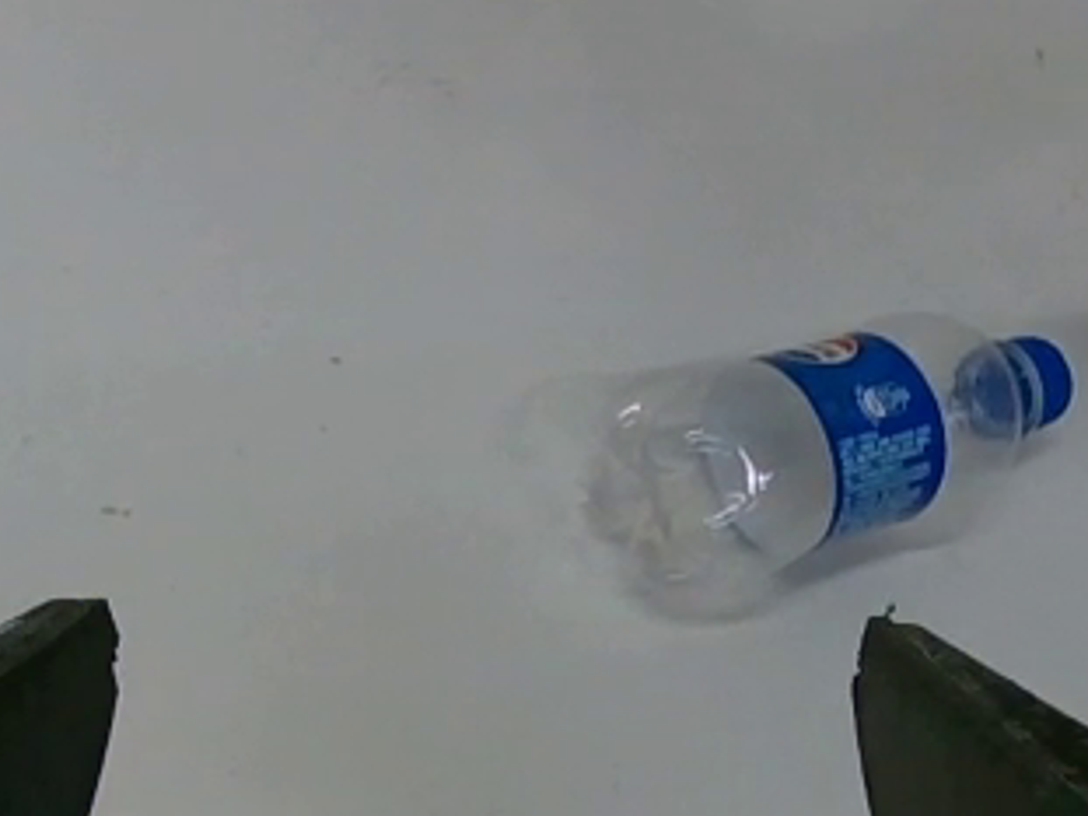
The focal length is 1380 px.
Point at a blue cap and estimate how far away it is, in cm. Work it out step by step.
Position in the image: (1040, 372)
Endpoints: (1032, 337), (1055, 421)
Size in pixels = sqrt((1055 - 1032)^2 + (421 - 337)^2) = 87 px
Actual size: about 2.7 cm
Depth = focal length * actual size / size in pixels = 1380 * 2.7 / 87 = 42.8 cm
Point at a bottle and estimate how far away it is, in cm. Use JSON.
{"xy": [736, 464], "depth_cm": 35.6}
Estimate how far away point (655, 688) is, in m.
0.379
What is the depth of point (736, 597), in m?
0.399
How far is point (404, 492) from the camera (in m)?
0.385
